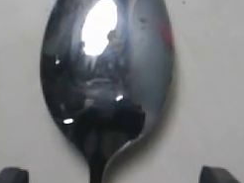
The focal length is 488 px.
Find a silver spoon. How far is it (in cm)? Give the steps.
Location: (103, 67)
Endpoints: (51, 116), (161, 116)
Span in the image = 161 - 51 = 110 px
Physical span: about 3.2 cm
Depth = focal length * physical span / span in the image = 488 * 3.2 / 110 = 14.2 cm
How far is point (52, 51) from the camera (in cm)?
14.0
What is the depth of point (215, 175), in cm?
11.0
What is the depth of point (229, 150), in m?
0.150
